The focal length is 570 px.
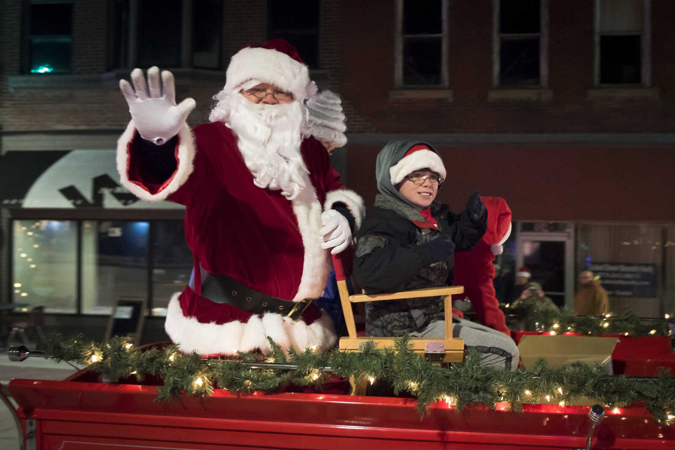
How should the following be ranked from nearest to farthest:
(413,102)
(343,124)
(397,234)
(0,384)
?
1. (0,384)
2. (397,234)
3. (343,124)
4. (413,102)

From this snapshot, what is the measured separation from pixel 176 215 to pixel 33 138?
2.84 meters

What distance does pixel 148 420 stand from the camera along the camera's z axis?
2.01 meters

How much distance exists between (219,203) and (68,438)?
1109mm

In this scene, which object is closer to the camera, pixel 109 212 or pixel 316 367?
pixel 316 367

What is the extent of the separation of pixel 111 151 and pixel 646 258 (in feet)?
28.0

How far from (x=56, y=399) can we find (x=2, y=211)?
8.90 meters

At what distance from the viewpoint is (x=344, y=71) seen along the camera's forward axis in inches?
343

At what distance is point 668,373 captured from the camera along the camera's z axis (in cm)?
201

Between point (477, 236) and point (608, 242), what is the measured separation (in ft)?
22.8

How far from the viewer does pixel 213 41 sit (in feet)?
30.3

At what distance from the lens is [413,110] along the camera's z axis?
866 centimetres

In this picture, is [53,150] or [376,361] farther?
[53,150]

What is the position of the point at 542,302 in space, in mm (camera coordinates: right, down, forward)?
(1409, 533, 3918)

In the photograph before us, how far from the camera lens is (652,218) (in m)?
8.08

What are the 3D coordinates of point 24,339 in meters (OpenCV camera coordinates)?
(-4.81, 1.76, 8.76)

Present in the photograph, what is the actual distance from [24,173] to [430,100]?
659 cm

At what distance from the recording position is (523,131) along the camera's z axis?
8.48m

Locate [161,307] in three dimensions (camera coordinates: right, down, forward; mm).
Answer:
(-2932, 1378, 9484)

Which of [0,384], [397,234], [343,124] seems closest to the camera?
[0,384]

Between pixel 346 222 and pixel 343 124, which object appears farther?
pixel 343 124

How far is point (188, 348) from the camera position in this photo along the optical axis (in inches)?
99.0

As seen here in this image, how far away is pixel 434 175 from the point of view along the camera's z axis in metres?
2.60
